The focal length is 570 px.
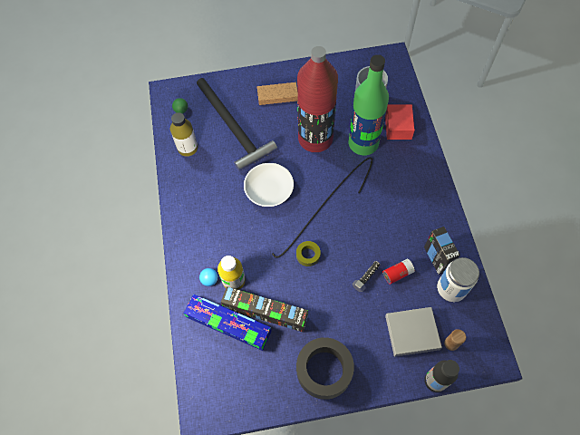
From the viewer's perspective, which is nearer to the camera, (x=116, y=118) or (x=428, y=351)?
(x=428, y=351)

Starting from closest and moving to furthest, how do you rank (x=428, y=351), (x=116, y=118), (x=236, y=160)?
(x=428, y=351) < (x=236, y=160) < (x=116, y=118)

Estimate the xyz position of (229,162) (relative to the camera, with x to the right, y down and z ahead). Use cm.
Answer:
(-14.9, -13.6, 140.9)

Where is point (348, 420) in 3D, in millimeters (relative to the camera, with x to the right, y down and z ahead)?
(207, 722, 2021)

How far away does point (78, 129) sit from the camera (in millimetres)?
2589

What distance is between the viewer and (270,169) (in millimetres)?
1382

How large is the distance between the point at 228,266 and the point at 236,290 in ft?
0.222

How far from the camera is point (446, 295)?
1222mm

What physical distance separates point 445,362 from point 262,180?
1.966 feet

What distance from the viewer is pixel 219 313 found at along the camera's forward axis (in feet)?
3.957

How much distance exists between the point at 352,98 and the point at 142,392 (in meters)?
1.321

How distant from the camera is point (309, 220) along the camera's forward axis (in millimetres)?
1331

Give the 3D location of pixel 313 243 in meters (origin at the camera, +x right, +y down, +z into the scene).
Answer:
(0.052, 0.058, 1.290)

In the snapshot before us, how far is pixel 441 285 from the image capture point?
3.986 feet

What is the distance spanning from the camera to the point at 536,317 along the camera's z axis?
2.168 metres

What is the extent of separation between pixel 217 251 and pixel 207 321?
0.581 ft

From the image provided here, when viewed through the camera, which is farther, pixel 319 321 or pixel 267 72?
pixel 267 72

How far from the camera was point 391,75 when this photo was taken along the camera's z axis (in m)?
1.515

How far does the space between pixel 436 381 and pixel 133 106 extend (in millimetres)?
2020

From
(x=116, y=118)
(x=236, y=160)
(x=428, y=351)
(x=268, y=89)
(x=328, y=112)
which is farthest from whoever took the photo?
(x=116, y=118)

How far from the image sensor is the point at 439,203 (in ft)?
4.422

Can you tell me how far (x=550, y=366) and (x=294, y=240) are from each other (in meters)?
1.320

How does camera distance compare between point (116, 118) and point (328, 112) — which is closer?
point (328, 112)
